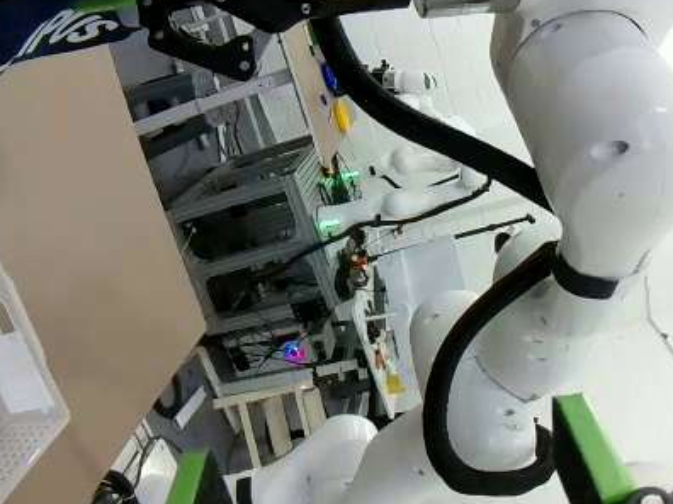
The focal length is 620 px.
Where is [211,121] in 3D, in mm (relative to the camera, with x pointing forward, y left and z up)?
(2594, 541, 563)

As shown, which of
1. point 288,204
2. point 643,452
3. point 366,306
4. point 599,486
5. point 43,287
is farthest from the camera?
point 643,452

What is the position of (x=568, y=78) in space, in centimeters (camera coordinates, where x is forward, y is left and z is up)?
(29.0, -11.7, 8.9)

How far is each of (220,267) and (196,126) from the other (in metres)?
0.602

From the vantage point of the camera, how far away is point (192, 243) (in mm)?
2636

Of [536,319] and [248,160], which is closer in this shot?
[536,319]

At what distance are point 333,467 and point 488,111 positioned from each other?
11.906 feet

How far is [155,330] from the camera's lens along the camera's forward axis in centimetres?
88.0

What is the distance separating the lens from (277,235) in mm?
2529

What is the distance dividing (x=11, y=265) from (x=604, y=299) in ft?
1.895

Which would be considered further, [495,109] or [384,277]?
[495,109]

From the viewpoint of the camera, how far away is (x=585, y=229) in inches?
12.10

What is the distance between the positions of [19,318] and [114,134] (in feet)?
1.454

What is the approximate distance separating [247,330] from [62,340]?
2123 millimetres

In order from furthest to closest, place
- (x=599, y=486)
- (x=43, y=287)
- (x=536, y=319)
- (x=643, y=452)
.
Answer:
1. (x=643, y=452)
2. (x=43, y=287)
3. (x=536, y=319)
4. (x=599, y=486)

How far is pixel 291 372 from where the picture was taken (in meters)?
2.802

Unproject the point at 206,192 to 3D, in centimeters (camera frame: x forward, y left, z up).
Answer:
(245.7, 52.7, 24.0)

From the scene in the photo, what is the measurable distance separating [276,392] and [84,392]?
2.164 metres

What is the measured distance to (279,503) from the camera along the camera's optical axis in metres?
0.826

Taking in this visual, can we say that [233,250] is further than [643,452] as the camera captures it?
No

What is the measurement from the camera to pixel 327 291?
2.521 meters

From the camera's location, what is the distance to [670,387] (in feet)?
11.980

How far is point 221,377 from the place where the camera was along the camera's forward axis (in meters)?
2.885
